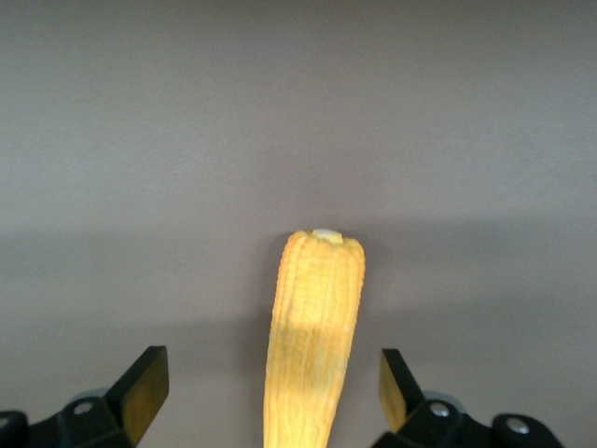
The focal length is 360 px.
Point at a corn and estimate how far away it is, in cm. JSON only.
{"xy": [322, 265], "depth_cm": 20.1}
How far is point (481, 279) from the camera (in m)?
0.25
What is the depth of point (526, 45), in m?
0.24
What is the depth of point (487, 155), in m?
0.24
